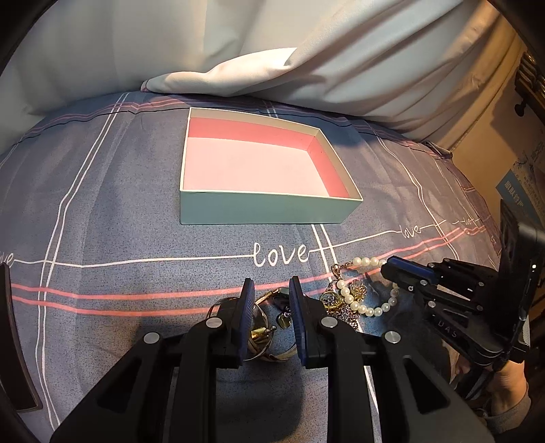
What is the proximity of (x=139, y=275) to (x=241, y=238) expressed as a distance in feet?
0.34

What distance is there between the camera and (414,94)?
36.4cm

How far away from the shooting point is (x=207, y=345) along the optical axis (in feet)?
0.21

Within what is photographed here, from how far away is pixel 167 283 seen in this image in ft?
0.51

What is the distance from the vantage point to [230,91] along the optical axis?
30.0cm

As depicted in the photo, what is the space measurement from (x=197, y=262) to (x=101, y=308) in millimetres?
101

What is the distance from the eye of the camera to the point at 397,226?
29.5 cm

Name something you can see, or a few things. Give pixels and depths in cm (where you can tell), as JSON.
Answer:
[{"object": "pearl bracelet", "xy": [366, 262]}, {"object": "white duvet", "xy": [238, 78], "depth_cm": 25.1}, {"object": "wristwatch", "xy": [259, 331], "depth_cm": 14.2}, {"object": "grey sheet", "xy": [102, 204], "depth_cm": 17.3}, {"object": "open box", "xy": [266, 208], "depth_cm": 19.9}]

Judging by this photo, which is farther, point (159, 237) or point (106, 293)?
point (159, 237)

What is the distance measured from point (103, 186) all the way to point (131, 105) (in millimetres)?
211

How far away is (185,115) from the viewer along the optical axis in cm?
29.2

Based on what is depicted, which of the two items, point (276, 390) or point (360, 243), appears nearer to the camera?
point (276, 390)

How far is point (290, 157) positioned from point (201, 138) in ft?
0.45

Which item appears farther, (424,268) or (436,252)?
(436,252)

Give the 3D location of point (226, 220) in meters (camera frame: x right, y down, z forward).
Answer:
(-0.045, -0.009, 0.200)

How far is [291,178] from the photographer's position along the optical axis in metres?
0.28

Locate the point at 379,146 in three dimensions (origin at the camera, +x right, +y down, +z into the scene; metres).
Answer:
(0.262, -0.203, 0.439)

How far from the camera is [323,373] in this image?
0.15 metres
